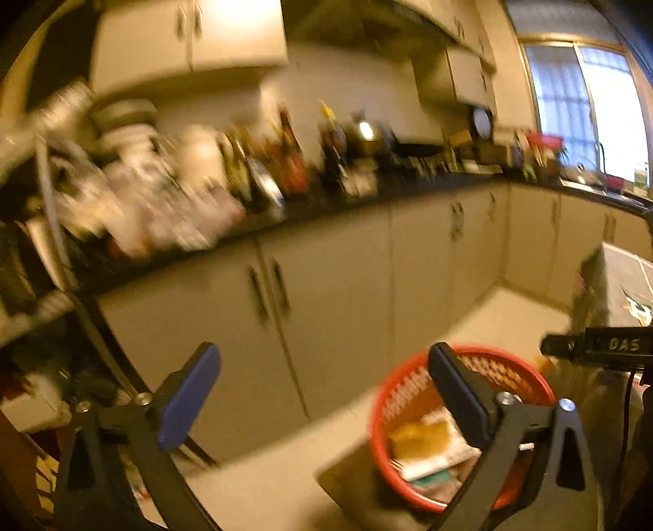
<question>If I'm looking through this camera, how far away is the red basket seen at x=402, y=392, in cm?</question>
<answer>About 27 centimeters.</answer>
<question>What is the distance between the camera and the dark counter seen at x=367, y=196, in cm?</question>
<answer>About 64 centimeters.</answer>
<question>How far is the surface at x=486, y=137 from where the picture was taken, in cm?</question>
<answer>About 130 centimeters.</answer>
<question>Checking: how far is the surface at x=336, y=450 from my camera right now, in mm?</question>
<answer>About 739 millimeters.</answer>
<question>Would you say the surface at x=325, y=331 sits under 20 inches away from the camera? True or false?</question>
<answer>False.</answer>
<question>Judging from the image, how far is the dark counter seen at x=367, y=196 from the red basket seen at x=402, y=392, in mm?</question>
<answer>About 507 millimeters.</answer>
